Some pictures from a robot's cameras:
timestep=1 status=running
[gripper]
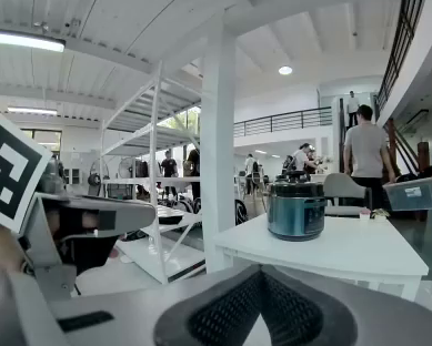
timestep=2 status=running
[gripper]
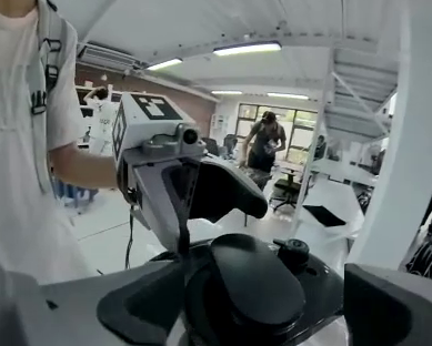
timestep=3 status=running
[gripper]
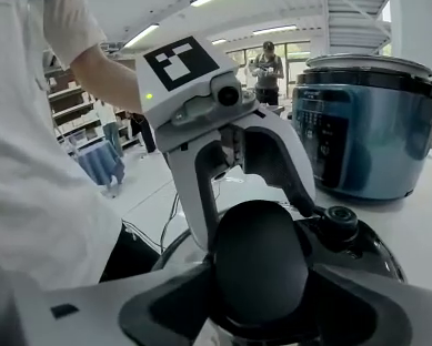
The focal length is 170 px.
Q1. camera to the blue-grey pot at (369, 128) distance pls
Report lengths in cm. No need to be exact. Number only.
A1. 14

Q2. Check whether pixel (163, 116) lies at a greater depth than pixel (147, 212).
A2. No

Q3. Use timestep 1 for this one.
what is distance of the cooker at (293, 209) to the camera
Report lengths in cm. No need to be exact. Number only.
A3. 55

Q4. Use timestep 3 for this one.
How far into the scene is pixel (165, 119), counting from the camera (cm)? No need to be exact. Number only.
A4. 15

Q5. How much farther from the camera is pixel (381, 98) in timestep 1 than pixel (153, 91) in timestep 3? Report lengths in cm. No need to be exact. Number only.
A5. 331

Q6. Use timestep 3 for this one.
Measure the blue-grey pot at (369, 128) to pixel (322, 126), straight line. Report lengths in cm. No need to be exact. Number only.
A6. 6

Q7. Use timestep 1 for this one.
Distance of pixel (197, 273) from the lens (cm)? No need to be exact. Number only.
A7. 159

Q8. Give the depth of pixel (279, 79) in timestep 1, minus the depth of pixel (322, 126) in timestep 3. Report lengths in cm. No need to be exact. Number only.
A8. 627

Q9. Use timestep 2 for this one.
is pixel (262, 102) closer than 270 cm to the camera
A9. No

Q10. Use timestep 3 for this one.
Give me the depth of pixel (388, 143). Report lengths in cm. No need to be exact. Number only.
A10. 13

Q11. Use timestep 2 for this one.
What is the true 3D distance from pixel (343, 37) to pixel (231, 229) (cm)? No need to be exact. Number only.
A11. 314

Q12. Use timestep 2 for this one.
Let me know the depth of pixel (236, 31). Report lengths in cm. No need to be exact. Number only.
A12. 242

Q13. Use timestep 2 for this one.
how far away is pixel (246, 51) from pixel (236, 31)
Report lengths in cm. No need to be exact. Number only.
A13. 50

